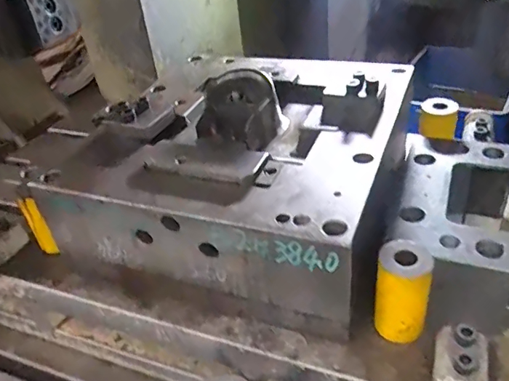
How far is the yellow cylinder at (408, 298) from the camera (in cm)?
47.7
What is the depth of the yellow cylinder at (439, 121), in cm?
66.8
